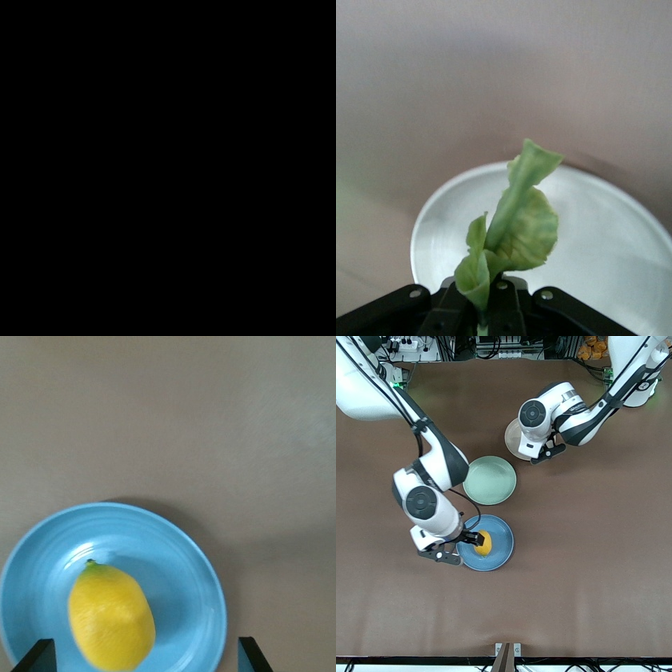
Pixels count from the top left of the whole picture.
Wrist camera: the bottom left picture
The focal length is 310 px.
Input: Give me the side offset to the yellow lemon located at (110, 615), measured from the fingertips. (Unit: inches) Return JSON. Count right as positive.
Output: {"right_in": -1.2}
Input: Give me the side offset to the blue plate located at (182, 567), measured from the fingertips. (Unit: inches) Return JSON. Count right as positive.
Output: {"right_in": 0.9}
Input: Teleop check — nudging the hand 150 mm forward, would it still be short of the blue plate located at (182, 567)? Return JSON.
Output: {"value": false}
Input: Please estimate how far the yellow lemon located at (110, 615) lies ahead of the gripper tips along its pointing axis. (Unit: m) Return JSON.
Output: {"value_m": 0.060}
